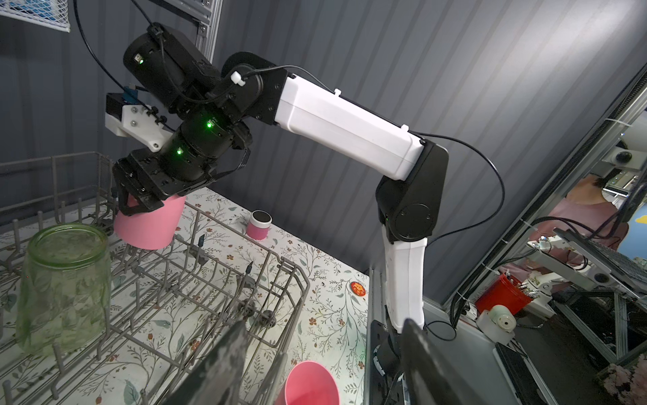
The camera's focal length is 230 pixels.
Of the two, the spot at pixel column 560, row 104 and the spot at pixel column 403, row 237, the one nearest the camera is the spot at pixel column 403, row 237.
The spot at pixel column 521, row 26 appears at a camera distance of 50.5 cm.
The spot at pixel column 560, row 104 and the spot at pixel column 187, row 86 sit about 77.5 cm from each other.
The spot at pixel column 187, row 86 lies at roughly 25.3 cm from the camera.
Going straight from the spot at pixel column 403, row 237 to the spot at pixel column 120, row 323 covers 46.1 cm.
From where the picture was taken, the spot at pixel column 548, row 131 is about 55.9 cm away.
The camera is separated from the spot at pixel column 364, row 67 by 59.4 cm.
The camera sees the spot at pixel column 120, row 323 at a depth of 36.2 cm.
